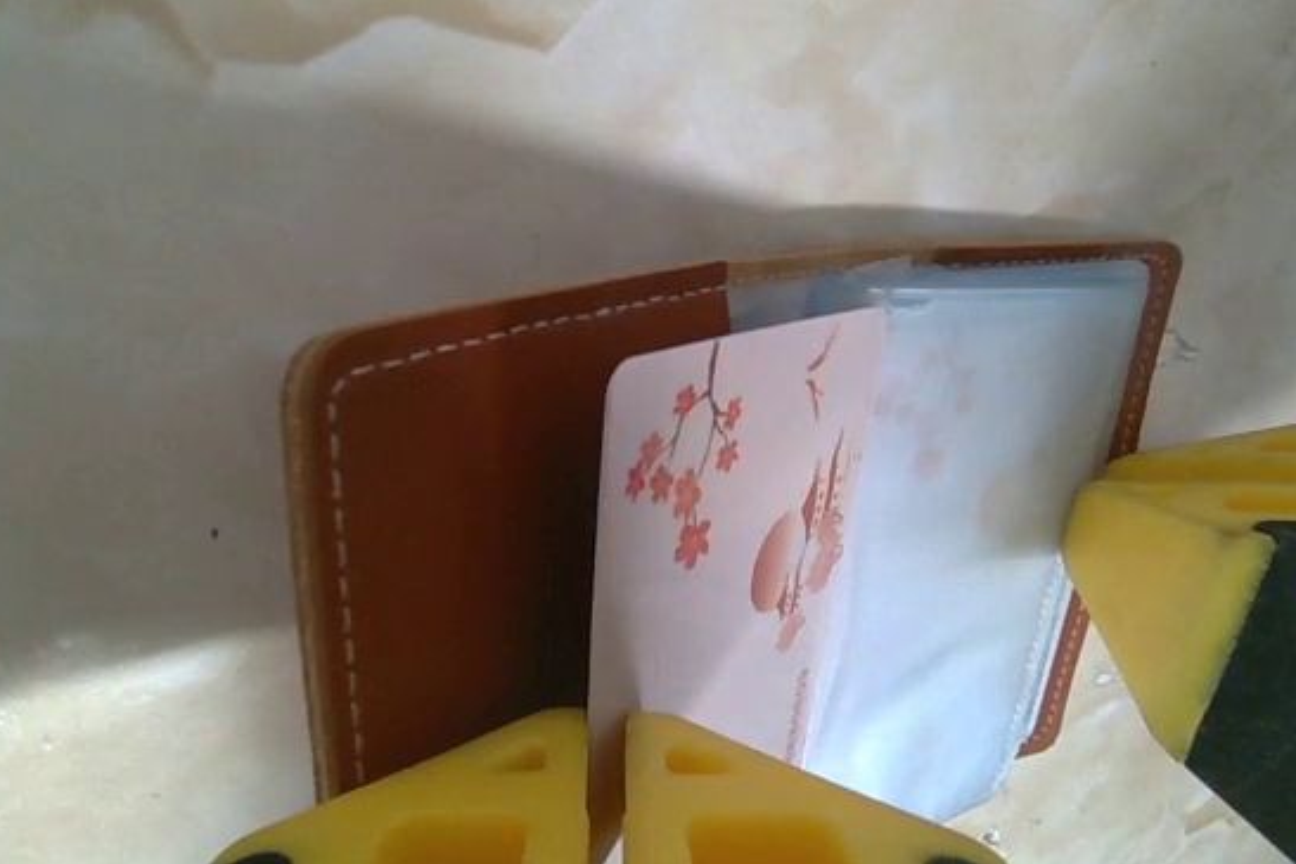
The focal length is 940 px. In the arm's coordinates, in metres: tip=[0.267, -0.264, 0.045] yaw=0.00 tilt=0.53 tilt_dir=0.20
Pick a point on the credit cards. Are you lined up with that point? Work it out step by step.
Credit cards: at (735, 529)
Spot straight below the gripper: (527, 662)
Error right in the picture ≈ 0.021 m
Error up in the picture ≈ 0.017 m
Picture right, in the arm's axes = (cos(yaw), sin(yaw)) = (cos(0.00), sin(0.00)) = (1.000, 0.000)
Picture up, in the arm's axes = (-sin(yaw), cos(yaw)) = (0.000, 1.000)
Move = error right · picture right + error up · picture up = 0.021 · (1.000, 0.000) + 0.017 · (0.000, 1.000) = (0.021, 0.017) m
New position = tip + move = (0.267, -0.264) + (0.021, 0.017) = (0.288, -0.247) m
Length of the move = √(0.021² + 0.017²) = 0.027 m
Lined up (within 0.02 m)? 0.027 ≥ 0.02, so no
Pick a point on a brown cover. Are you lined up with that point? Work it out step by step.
Brown cover: at (448, 529)
Spot straight below the gripper: (527, 662)
Error right in the picture ≈ -0.009 m
Error up in the picture ≈ 0.019 m
Picture right, in the arm's axes = (cos(yaw), sin(yaw)) = (cos(0.00), sin(0.00)) = (1.000, 0.000)
Picture up, in the arm's axes = (-sin(yaw), cos(yaw)) = (0.000, 1.000)
Move = error right · picture right + error up · picture up = -0.009 · (1.000, 0.000) + 0.019 · (0.000, 1.000) = (-0.009, 0.019) m
New position = tip + move = (0.267, -0.264) + (-0.009, 0.019) = (0.258, -0.245) m
Length of the move = √((-0.009)² + 0.019²) = 0.021 m
Lined up (within 0.02 m)? 0.021 ≥ 0.02, so no
